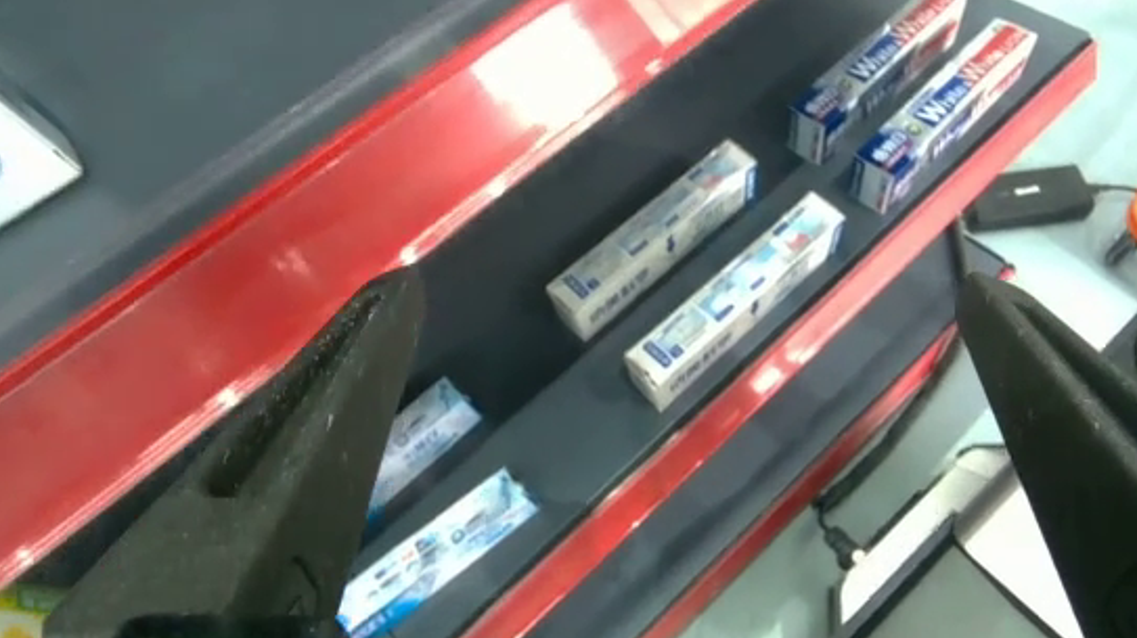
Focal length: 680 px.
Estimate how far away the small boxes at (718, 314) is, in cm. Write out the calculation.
True size: about 23.4 cm
Edges: (639, 386), (837, 208)
Size in pixels = sqrt((837 - 639)^2 + (386 - 208)^2) = 266 px
Depth = focal length * true size / size in pixels = 680 * 23.4 / 266 = 59.8 cm
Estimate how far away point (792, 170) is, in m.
0.68
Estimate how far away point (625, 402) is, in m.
0.58
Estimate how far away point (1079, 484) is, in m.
0.09
